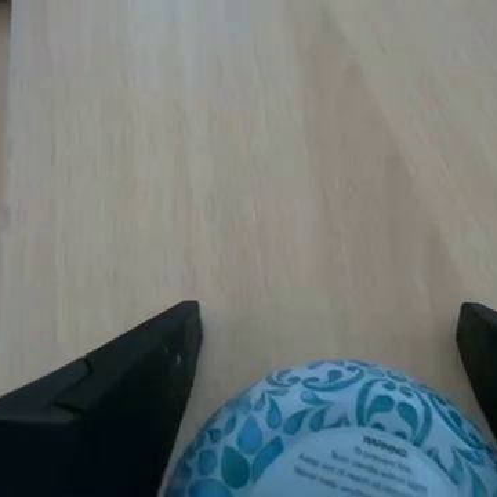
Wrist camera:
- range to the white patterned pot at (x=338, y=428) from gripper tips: 0.04 meters.
